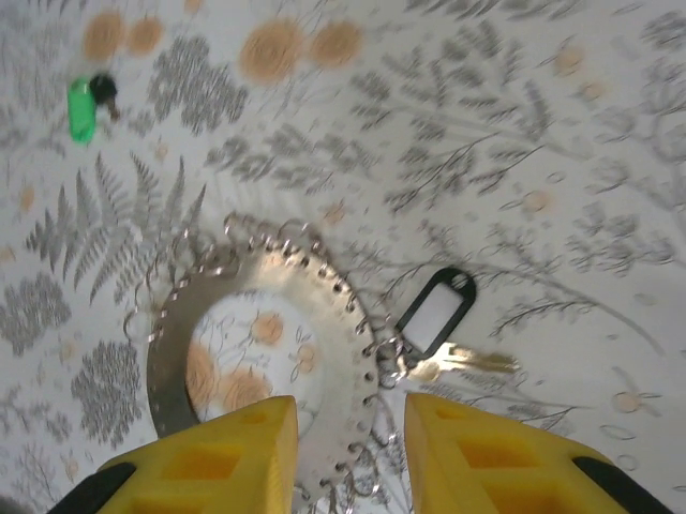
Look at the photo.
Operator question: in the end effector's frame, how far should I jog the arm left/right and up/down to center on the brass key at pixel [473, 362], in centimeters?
Go 5.6 centimeters to the right and 4.9 centimeters down.
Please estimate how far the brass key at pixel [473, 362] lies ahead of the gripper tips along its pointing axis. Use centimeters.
About 7.8 centimeters.
